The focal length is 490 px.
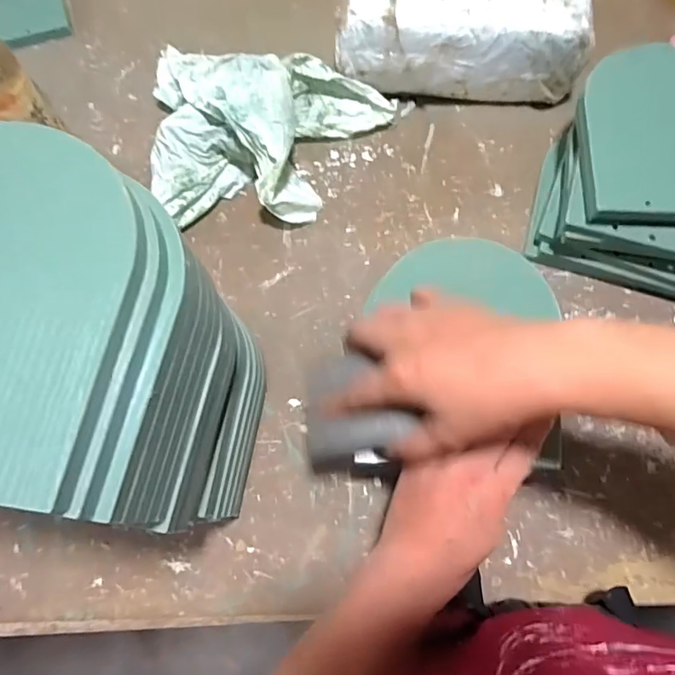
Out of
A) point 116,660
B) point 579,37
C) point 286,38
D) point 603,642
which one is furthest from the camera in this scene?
point 116,660

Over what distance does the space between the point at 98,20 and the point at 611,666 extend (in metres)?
0.749

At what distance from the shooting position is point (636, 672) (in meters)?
0.184

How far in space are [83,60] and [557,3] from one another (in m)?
0.500

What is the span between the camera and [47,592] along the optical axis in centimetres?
41.7

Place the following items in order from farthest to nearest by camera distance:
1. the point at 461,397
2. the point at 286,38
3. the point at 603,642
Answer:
the point at 286,38
the point at 461,397
the point at 603,642

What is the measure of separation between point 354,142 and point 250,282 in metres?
0.190

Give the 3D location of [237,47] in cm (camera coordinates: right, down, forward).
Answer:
(-11.3, -33.8, 60.5)

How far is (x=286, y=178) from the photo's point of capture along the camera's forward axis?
1.655 feet

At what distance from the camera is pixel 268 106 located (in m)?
0.454

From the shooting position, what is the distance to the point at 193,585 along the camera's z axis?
40.4 cm

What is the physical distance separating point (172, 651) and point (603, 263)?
1.351 metres

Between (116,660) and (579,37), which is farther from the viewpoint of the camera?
(116,660)

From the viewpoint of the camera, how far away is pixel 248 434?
0.414m

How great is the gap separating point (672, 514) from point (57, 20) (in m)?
0.813

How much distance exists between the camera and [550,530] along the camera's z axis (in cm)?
39.3

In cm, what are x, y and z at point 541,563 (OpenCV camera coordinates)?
(17.0, 18.8, 38.5)

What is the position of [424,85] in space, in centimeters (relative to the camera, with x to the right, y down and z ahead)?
(9.3, -25.9, 51.2)

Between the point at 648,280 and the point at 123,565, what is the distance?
0.525 meters

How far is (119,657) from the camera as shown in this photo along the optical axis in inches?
49.48

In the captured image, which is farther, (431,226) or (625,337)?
(431,226)

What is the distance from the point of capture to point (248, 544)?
1.350 feet

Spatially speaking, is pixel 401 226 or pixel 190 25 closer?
pixel 401 226
